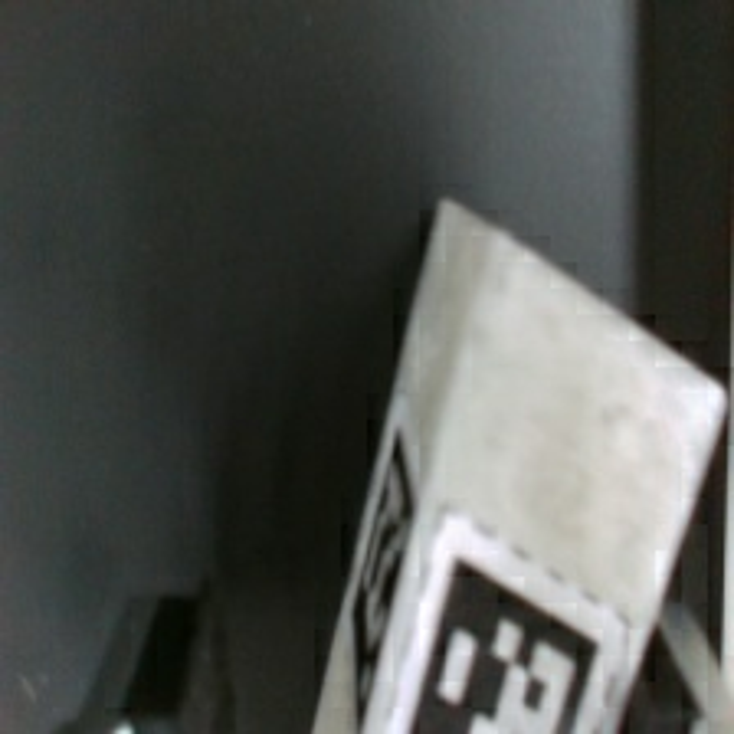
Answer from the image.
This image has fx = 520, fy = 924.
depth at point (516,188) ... 8.5 centimetres
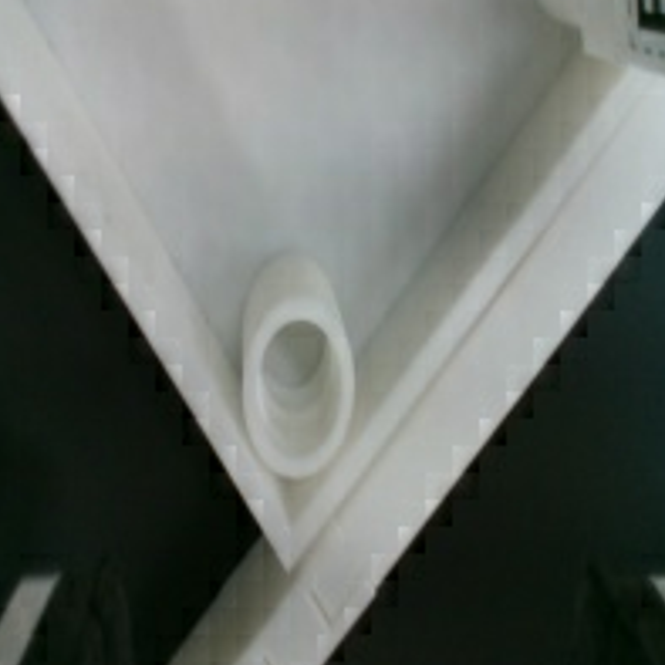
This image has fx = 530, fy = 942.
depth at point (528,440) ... 20.5 centimetres
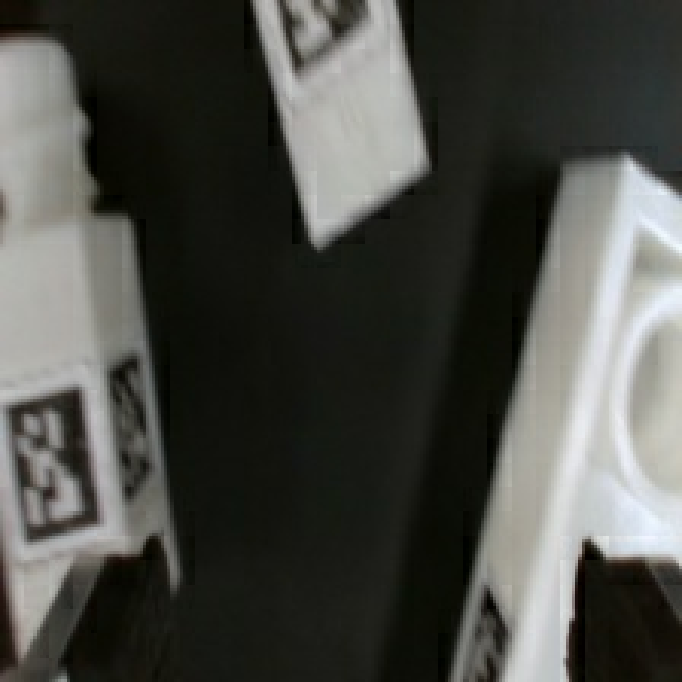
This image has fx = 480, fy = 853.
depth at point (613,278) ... 11.6 centimetres
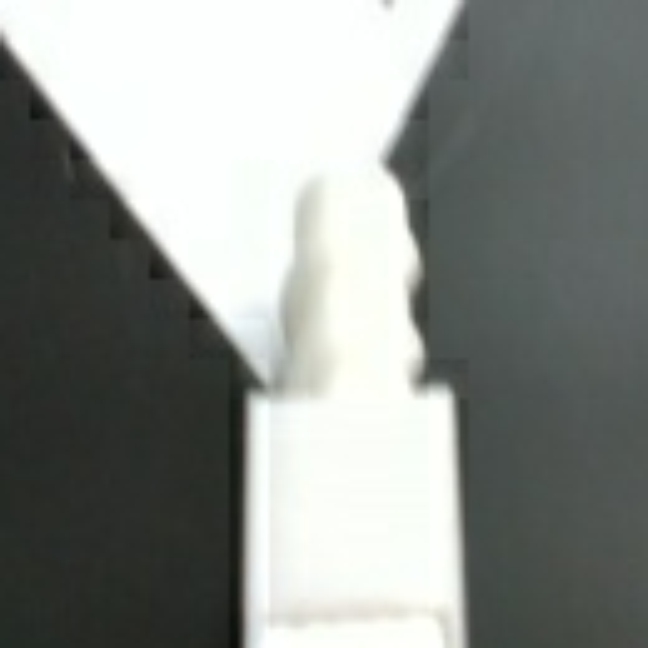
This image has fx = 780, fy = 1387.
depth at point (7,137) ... 16.4 centimetres
